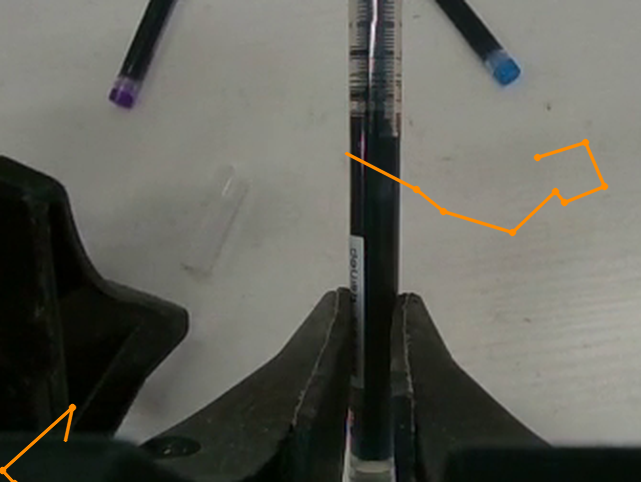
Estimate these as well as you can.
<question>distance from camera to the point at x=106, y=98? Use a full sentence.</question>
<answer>The camera is separated from the point at x=106, y=98 by 0.349 metres.</answer>
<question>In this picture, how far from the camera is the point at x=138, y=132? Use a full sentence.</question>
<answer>By my estimate, the point at x=138, y=132 is 0.338 metres from the camera.</answer>
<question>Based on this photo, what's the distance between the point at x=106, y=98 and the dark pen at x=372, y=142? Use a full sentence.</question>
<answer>In the real scene, the point at x=106, y=98 and the dark pen at x=372, y=142 are separated by 0.240 metres, point to point.</answer>
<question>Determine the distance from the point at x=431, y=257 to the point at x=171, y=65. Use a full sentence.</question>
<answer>The direct distance between the point at x=431, y=257 and the point at x=171, y=65 works out to 0.150 metres.</answer>
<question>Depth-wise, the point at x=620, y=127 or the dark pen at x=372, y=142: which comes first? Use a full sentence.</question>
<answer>In the comparison between the point at x=620, y=127 and the dark pen at x=372, y=142, the closer to the camera is the dark pen at x=372, y=142.</answer>
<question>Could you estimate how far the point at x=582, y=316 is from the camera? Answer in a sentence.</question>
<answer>The distance between the camera and the point at x=582, y=316 comes out to 0.253 metres.</answer>
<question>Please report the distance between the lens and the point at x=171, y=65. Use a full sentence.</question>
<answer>The point at x=171, y=65 appears at a camera distance of 0.341 metres.</answer>
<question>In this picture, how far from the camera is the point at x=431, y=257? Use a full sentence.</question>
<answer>In this image, the depth of the point at x=431, y=257 is roughly 0.277 metres.</answer>
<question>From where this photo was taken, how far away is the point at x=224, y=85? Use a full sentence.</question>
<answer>By my estimate, the point at x=224, y=85 is 0.329 metres from the camera.</answer>
